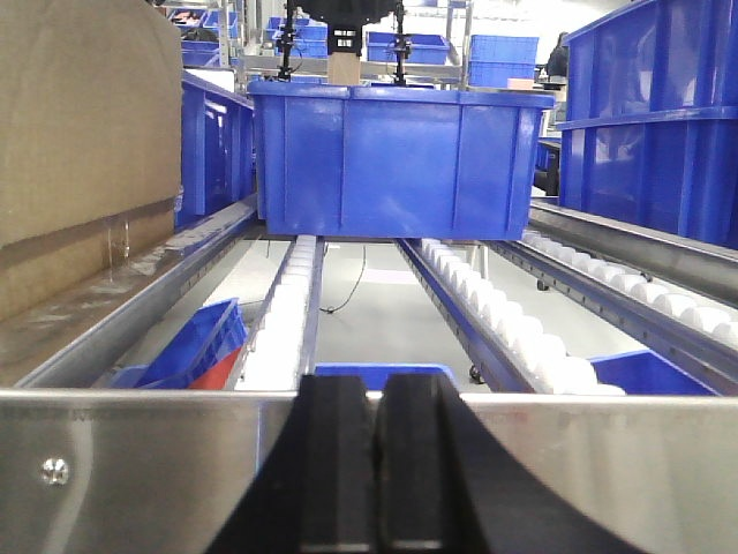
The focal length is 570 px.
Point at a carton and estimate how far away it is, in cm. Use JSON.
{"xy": [75, 150], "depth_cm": 33.9}
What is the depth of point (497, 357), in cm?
35.0
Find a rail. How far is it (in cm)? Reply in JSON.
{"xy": [150, 473], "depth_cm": 18.0}
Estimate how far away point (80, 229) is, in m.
0.360
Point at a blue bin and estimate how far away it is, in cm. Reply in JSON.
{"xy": [398, 155], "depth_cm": 68.1}
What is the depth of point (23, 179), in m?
0.295
